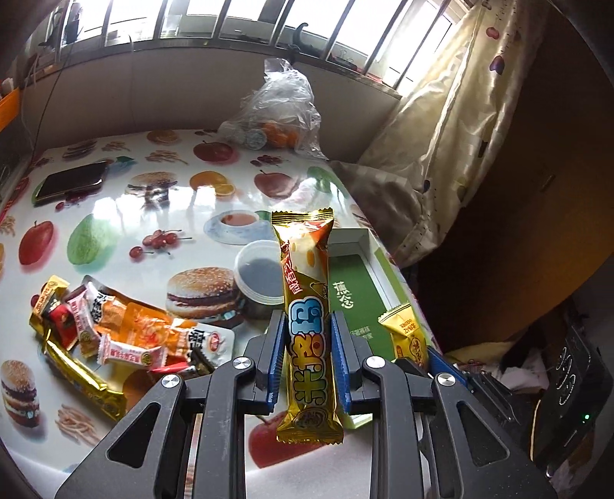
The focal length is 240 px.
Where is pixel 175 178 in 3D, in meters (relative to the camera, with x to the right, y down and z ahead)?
(-0.216, -0.132, 0.334)

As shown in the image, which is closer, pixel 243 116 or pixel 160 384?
pixel 160 384

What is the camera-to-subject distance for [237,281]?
21.1 centimetres

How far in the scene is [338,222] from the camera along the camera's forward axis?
0.40 meters

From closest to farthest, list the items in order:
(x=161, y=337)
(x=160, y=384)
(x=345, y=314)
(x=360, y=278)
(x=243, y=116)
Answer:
(x=160, y=384), (x=161, y=337), (x=345, y=314), (x=360, y=278), (x=243, y=116)

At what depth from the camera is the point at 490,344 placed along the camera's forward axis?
70.3 cm

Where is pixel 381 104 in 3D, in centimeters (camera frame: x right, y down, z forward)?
(24.0, -48.3, 60.0)

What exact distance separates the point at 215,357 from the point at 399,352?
0.17 meters

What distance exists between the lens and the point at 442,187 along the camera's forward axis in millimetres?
574

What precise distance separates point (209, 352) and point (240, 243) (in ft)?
0.50

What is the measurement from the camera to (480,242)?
730 millimetres

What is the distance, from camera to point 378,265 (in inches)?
13.58

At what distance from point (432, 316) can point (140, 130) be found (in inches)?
48.71

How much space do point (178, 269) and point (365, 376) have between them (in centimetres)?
24.7

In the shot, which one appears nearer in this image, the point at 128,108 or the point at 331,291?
the point at 331,291

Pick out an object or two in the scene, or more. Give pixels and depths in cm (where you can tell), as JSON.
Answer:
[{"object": "green box", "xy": [357, 295], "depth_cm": 31.7}, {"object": "plastic bag", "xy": [276, 115], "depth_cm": 40.4}, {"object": "clear lid", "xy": [258, 276]}, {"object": "curtain", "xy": [429, 161], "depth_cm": 54.3}, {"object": "phone", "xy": [71, 184]}, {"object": "long gold snack bar", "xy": [307, 307], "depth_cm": 11.1}]

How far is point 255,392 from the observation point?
0.07m

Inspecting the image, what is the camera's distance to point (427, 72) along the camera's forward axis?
0.50m
